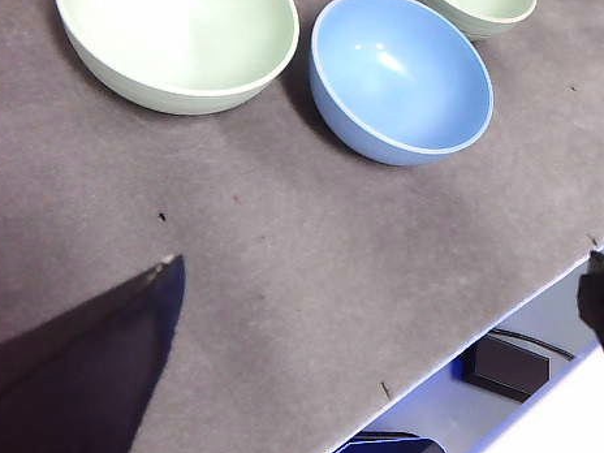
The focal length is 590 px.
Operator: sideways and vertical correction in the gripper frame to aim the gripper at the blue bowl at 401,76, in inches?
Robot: right: 0.5 inches, down: 1.3 inches
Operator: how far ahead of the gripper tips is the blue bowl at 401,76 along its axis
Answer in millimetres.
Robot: approx. 341 millimetres
